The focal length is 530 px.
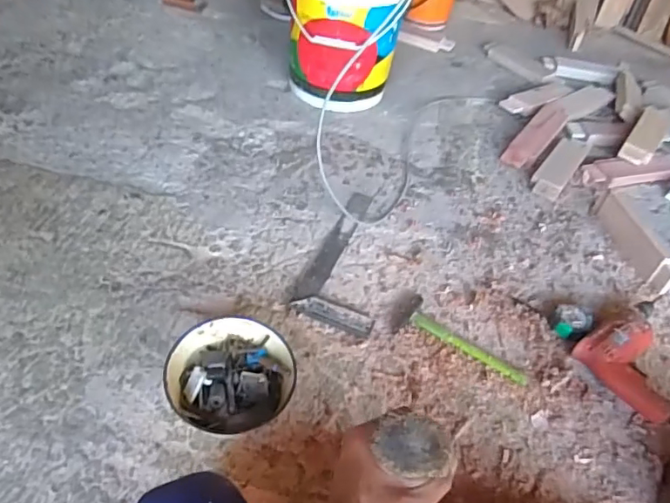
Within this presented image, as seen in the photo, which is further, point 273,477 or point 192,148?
point 192,148

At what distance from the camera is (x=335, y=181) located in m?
1.194

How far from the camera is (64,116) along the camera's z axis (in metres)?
1.268

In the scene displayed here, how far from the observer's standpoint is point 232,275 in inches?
38.68

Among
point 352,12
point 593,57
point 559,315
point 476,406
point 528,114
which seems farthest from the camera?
point 593,57

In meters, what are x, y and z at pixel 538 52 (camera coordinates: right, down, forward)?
(0.657, -0.640, 1.756)

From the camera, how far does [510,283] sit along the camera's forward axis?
103.6cm

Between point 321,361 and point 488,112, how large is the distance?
934 millimetres

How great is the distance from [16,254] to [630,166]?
1.358 meters

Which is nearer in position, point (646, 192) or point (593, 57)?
point (646, 192)

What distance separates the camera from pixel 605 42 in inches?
72.63

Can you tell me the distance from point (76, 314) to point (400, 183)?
0.727 m

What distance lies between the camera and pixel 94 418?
0.755 meters

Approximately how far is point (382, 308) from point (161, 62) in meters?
1.015

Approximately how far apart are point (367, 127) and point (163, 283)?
0.692m

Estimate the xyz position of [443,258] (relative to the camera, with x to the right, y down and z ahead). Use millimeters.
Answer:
(216, 15, 1062)

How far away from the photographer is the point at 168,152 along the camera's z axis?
1223 millimetres

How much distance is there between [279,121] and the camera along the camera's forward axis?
4.436 ft

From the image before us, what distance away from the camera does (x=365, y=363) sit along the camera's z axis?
881mm

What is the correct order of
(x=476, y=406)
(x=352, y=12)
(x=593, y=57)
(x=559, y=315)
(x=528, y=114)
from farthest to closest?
1. (x=593, y=57)
2. (x=528, y=114)
3. (x=352, y=12)
4. (x=559, y=315)
5. (x=476, y=406)

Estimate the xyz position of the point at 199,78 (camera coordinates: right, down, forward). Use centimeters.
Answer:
(-37.5, -47.7, 147.0)

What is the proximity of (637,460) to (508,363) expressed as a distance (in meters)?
0.233
